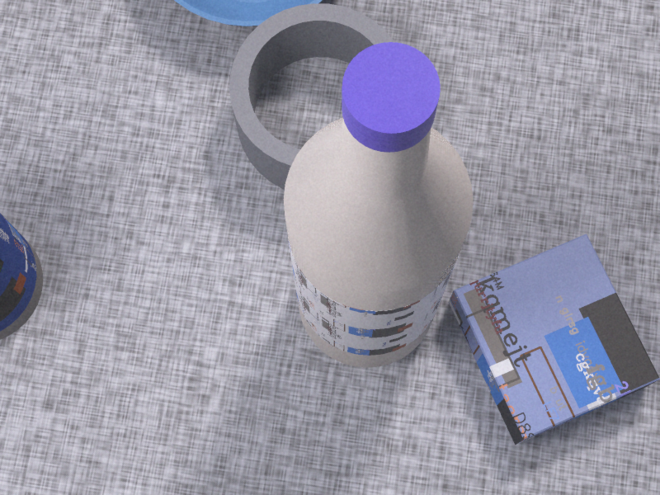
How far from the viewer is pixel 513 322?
0.612 m

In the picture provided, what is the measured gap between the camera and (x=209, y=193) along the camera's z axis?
0.664 meters

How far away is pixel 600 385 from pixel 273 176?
210 millimetres

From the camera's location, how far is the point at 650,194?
662mm

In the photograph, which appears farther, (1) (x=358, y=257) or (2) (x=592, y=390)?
(2) (x=592, y=390)

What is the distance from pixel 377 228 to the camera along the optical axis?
42.7cm

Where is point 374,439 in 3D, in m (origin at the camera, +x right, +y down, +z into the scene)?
(0.024, 0.103, 0.627)

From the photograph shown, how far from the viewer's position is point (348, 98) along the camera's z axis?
14.00 inches

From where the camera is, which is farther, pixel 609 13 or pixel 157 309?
pixel 609 13

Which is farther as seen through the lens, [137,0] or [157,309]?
[137,0]

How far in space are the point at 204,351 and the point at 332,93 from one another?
168 mm

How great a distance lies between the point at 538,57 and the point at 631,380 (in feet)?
0.658

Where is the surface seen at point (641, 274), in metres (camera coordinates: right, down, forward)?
(0.174, 0.015, 0.650)

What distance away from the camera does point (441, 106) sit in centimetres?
67.7

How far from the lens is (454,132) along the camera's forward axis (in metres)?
0.672

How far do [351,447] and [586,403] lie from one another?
127 millimetres

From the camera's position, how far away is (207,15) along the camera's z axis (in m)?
0.655

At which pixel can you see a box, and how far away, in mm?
(552,338), 609 mm
